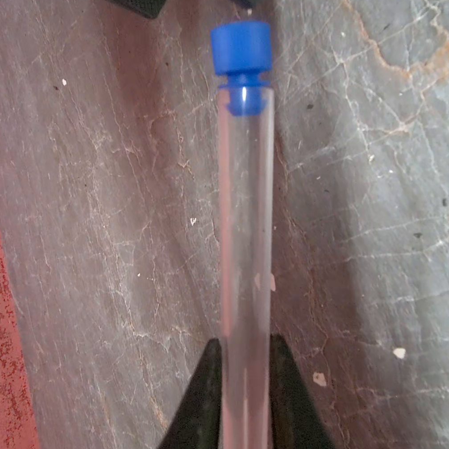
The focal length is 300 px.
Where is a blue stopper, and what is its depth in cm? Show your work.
Position in the image: (242, 39)
Endpoints: (215, 70), (271, 66)
Size in the image = √((271 - 215)² + (70 - 66)²) = 56 px
Physical size ≈ 1.5 cm
Distance = focal length × physical size / size in the image = 300 × 1.5 / 56 = 8.0 cm
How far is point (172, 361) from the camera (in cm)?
22.0
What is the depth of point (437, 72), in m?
0.103
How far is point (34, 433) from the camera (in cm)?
47.0
